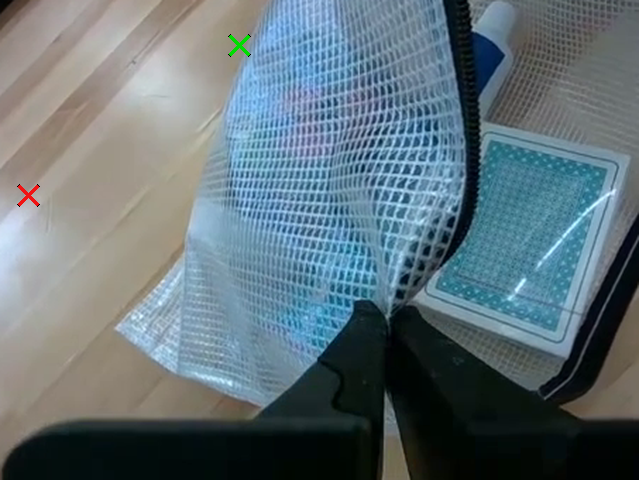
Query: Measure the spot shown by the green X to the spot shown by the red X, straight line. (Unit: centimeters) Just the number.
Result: 16.0
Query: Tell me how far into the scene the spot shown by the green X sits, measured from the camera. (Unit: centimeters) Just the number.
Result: 27.9
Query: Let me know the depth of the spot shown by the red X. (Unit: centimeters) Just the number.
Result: 29.2
